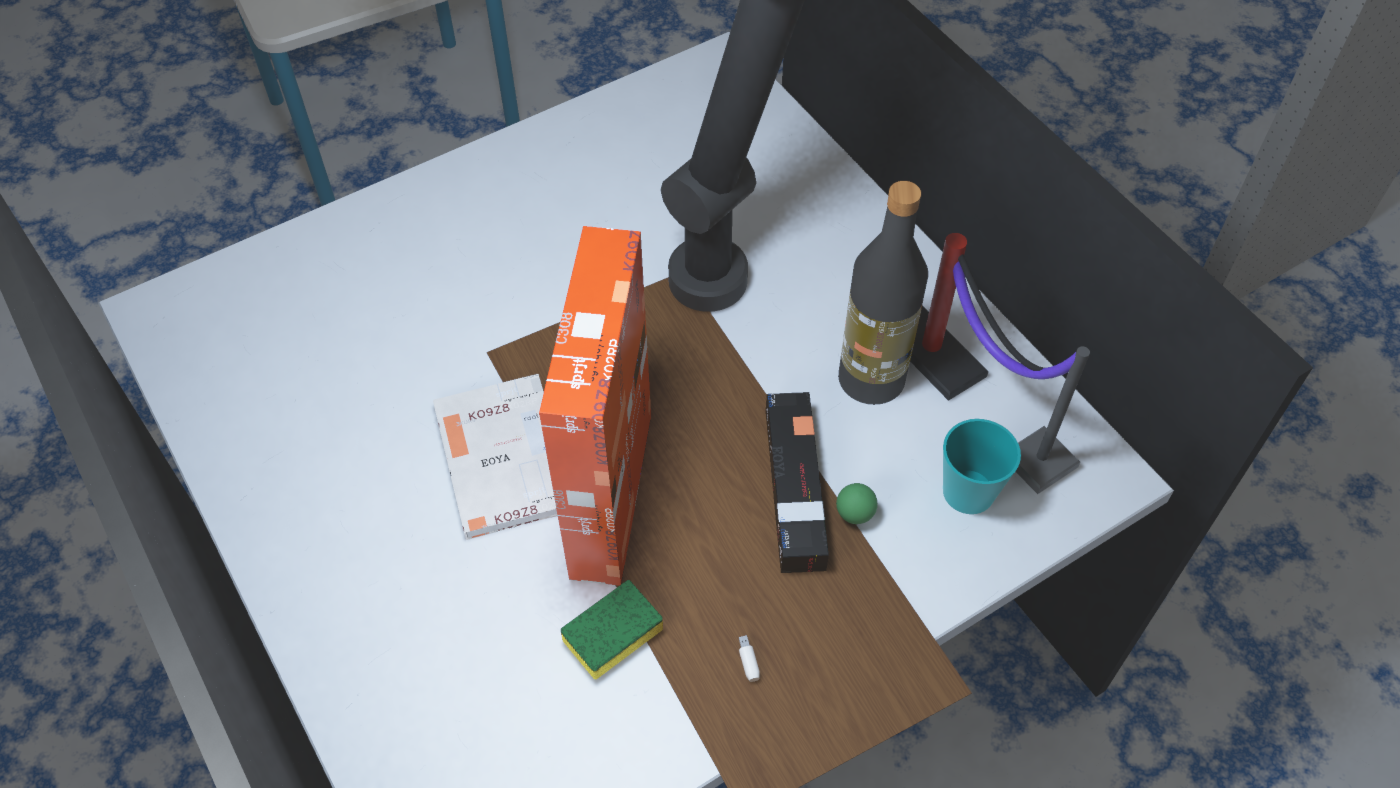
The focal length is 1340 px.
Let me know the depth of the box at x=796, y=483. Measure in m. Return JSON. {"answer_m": 1.39}
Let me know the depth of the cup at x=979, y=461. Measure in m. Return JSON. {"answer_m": 1.42}
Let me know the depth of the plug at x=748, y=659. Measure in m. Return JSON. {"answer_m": 1.31}
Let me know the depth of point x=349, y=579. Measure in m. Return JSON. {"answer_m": 1.37}
